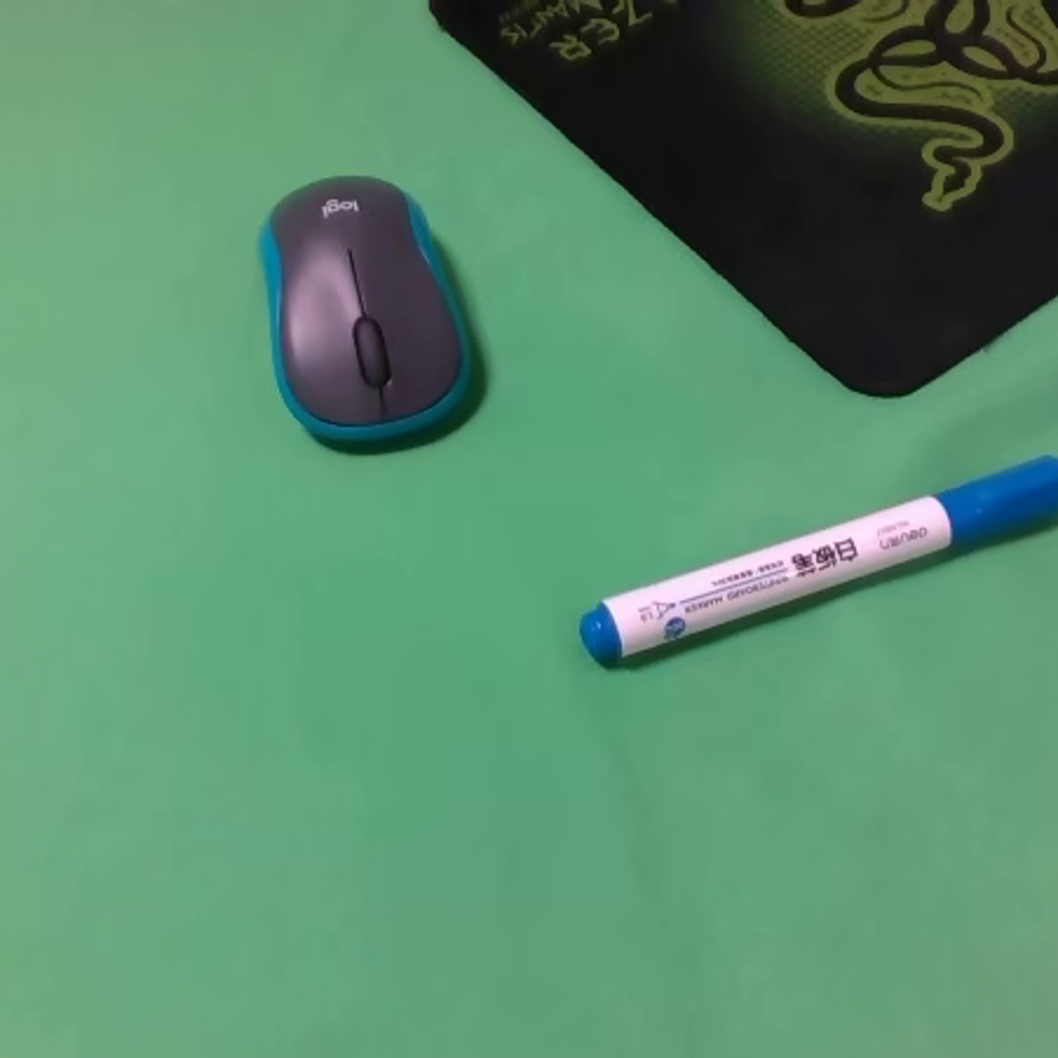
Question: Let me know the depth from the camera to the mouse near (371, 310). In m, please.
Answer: 0.433 m.

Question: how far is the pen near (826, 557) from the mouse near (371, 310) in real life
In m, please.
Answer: 0.153 m.

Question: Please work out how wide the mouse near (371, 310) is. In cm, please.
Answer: 5.8 cm.

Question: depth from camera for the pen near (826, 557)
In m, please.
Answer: 0.396 m.

